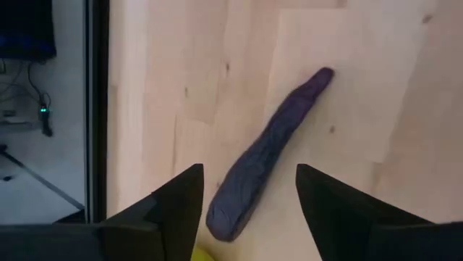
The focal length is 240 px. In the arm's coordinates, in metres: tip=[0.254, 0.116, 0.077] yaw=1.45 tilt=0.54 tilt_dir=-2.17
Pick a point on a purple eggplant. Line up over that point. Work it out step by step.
Purple eggplant: at (268, 159)
Spot straight below the gripper: (299, 145)
Error right in the image ≈ -0.018 m
Error up in the image ≈ -0.009 m
Image right, in the arm's axes = (cos(yaw), sin(yaw)) = (cos(1.45), sin(1.45)) = (0.121, 0.993)
Image up, in the arm's axes = (-sin(yaw), cos(yaw)) = (-0.993, 0.121)
Move = error right × image right + error up × image up = -0.018 × (0.121, 0.993) + (-0.009) × (-0.993, 0.121) = (0.007, -0.019) m
New position = tip + move = (0.254, 0.116) + (0.007, -0.019) = (0.261, 0.097) m
Distance to move = √(0.007² + (-0.019)²) = 0.02025 m
Already lined up (within 0.02 m)? 0.02025 ≥ 0.02, so no
